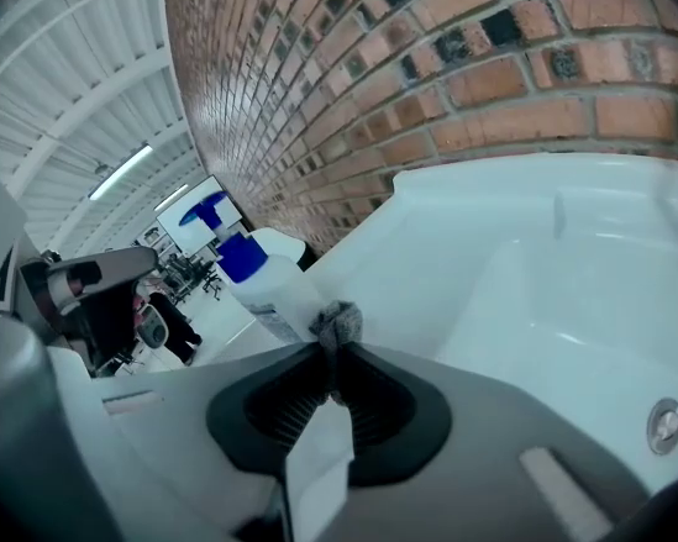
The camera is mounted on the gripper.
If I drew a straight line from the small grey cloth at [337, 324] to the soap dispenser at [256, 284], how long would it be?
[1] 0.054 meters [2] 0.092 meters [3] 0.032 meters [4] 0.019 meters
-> 1
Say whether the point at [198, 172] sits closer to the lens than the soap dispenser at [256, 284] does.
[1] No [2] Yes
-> 1
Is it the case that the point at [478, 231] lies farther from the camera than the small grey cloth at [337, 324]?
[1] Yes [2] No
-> 1
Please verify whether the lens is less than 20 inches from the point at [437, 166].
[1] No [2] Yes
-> 2
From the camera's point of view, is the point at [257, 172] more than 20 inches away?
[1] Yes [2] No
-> 1
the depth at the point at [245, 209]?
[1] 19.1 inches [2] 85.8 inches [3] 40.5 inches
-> 2
